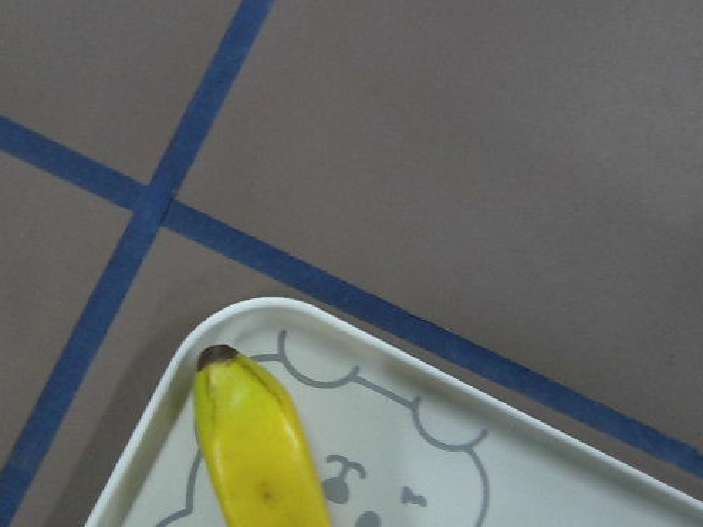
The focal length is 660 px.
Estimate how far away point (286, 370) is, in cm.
22.7
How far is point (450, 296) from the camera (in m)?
0.242
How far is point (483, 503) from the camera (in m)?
0.241
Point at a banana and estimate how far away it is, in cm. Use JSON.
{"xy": [259, 459], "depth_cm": 19.2}
